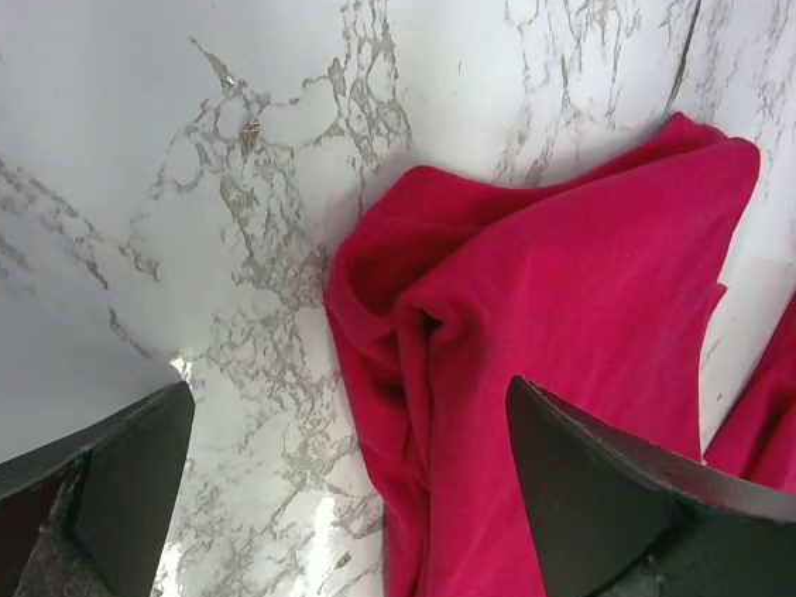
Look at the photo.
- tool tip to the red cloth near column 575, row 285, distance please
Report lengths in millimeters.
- about 90 millimetres
